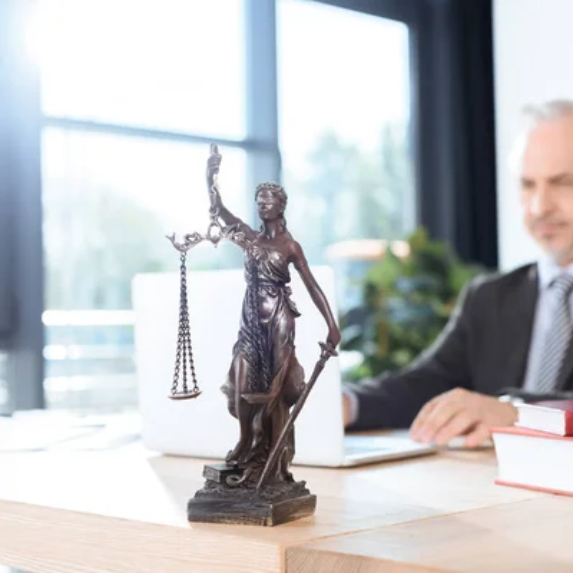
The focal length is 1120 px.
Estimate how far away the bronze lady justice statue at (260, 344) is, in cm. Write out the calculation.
Opposite edges: (213, 144), (218, 523)
True size ~ 36.8 cm
Size in the image = sqrt((218 - 213)**2 + (523 - 144)**2) = 379 px
Depth = focal length * true size / size in the image = 1120 * 36.8 / 379 = 108.7 cm
